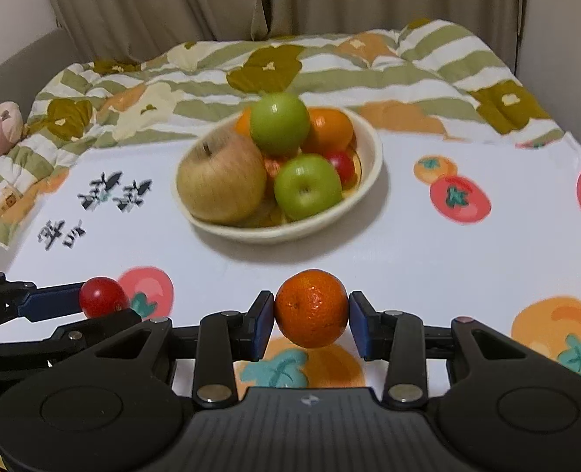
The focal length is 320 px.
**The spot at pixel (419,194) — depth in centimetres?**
27.8 cm

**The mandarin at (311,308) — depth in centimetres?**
13.0 cm

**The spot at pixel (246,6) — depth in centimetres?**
97.4 cm

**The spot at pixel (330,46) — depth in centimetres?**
95.9 cm

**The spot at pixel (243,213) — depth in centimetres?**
24.2 cm

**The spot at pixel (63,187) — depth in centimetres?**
39.6 cm

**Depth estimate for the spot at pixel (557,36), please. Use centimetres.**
62.6 cm

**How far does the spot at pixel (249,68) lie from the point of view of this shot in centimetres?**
92.8 cm

